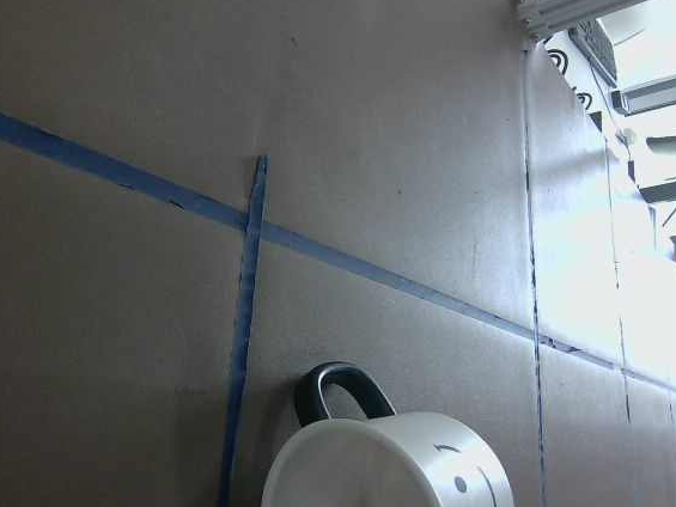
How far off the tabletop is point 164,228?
0.0 centimeters.

